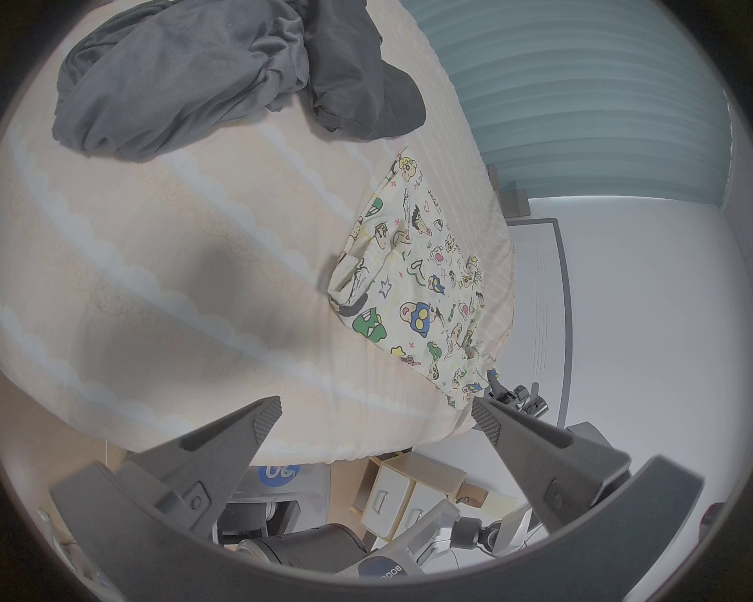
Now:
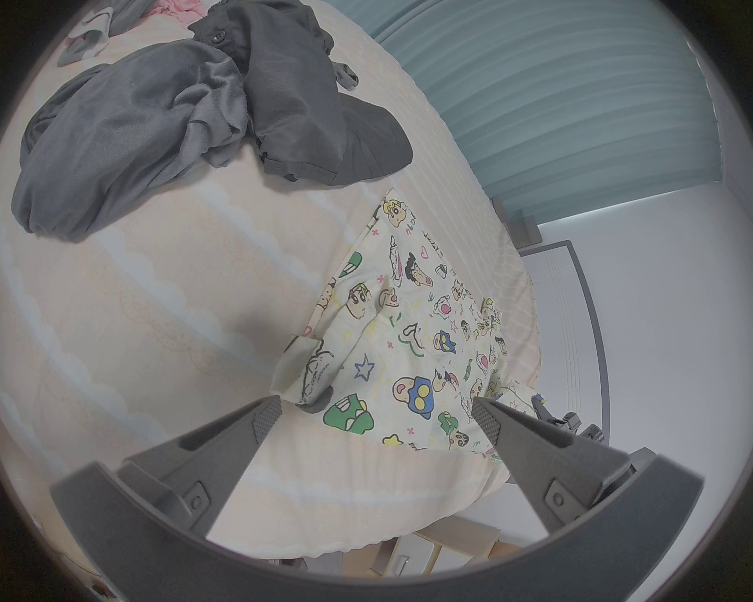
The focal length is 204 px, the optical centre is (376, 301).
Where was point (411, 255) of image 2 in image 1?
[416, 207]
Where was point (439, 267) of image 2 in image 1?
[437, 221]
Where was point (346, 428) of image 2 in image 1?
[367, 335]
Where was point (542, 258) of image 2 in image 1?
[527, 230]
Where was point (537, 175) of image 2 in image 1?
[536, 151]
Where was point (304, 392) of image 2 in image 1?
[351, 294]
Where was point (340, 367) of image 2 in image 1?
[372, 281]
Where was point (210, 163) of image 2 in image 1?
[268, 106]
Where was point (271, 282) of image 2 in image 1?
[320, 213]
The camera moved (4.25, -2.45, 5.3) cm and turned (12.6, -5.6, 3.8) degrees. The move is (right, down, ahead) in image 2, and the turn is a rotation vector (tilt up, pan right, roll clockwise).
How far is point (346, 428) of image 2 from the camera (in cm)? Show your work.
Same point in image 1: (367, 335)
Lens distortion: too large to triangulate
Depth: about 15.6 cm
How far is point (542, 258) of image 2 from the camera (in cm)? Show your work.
Same point in image 1: (527, 230)
Lens distortion: too large to triangulate
Depth: about 122.7 cm
